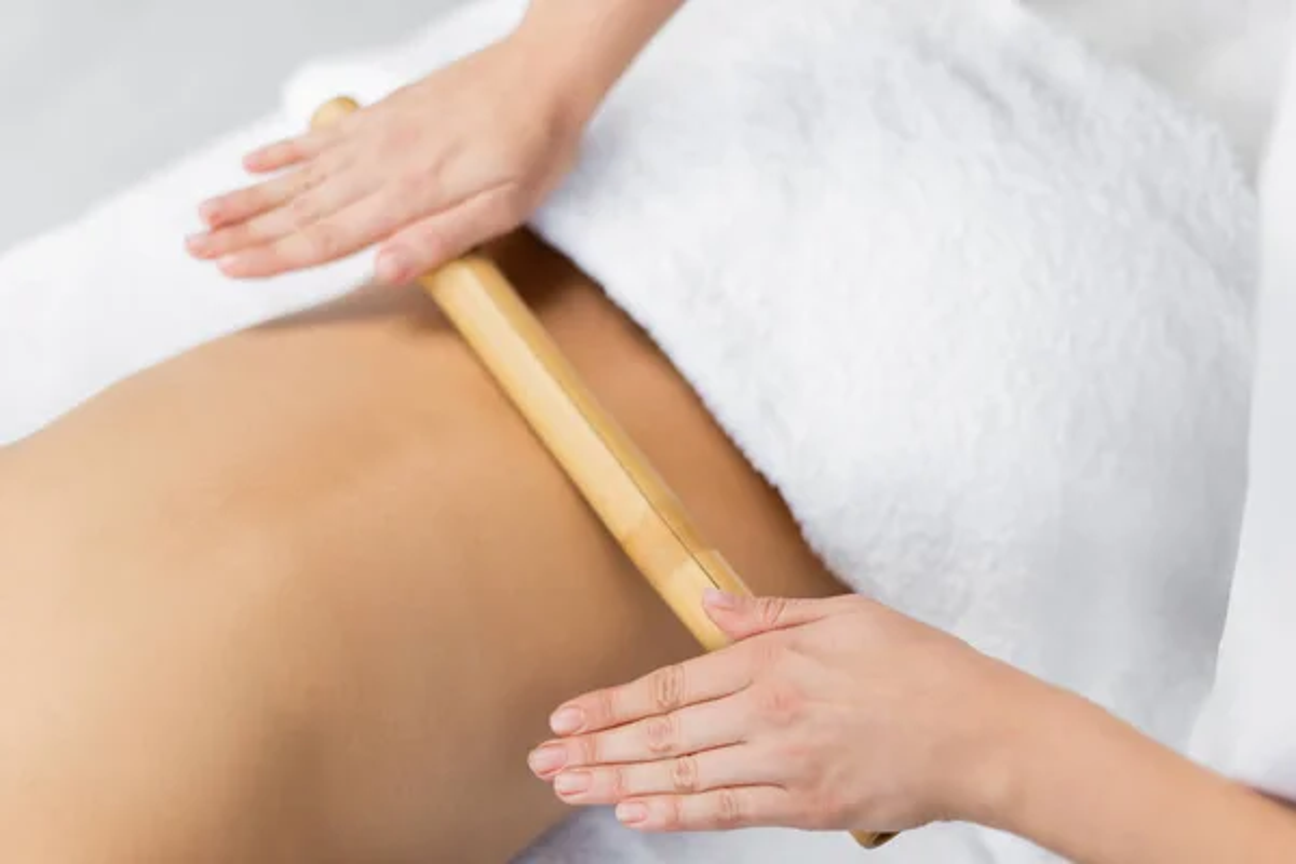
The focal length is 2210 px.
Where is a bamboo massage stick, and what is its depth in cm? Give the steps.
Position in the image: (584, 435)
Edges: (325, 104), (888, 837)
Size in pixels = √((888 - 325)² + (837 - 104)²) = 924 px
Real size ≈ 33.0 cm
Depth = focal length · real size / size in pixels = 2210 · 33.0 / 924 = 78.9 cm
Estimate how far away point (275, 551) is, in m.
0.756
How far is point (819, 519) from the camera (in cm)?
83.1
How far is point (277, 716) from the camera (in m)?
0.742
